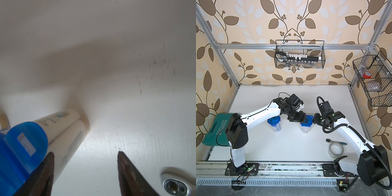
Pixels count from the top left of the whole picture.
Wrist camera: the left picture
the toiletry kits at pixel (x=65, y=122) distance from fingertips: 0.083 metres
